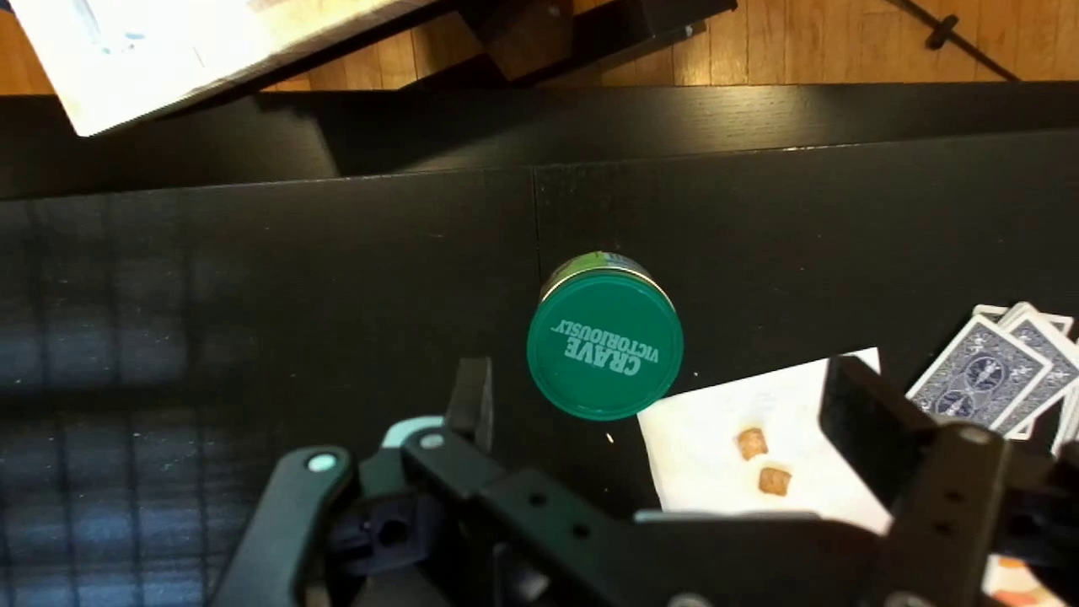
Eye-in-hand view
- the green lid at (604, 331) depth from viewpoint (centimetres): 34.7
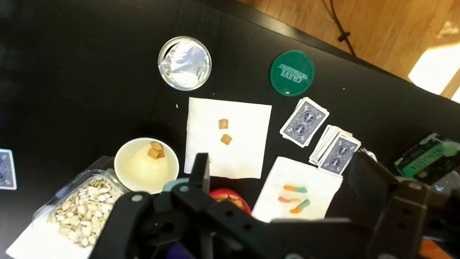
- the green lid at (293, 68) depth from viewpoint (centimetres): 51.3
